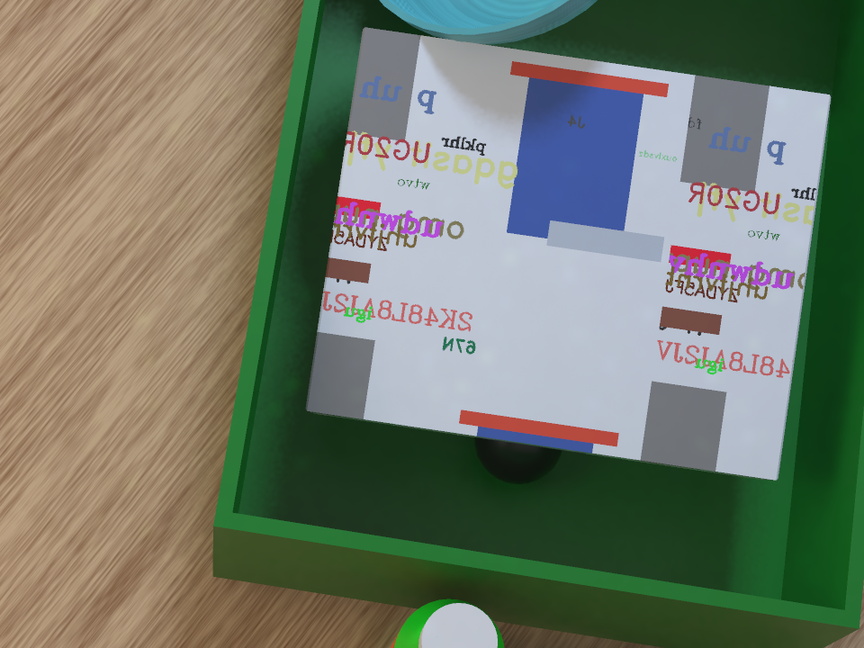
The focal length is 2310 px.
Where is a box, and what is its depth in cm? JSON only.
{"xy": [569, 254], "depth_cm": 96.0}
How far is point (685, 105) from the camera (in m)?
0.963
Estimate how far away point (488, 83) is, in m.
0.964
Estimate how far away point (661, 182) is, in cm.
96.1
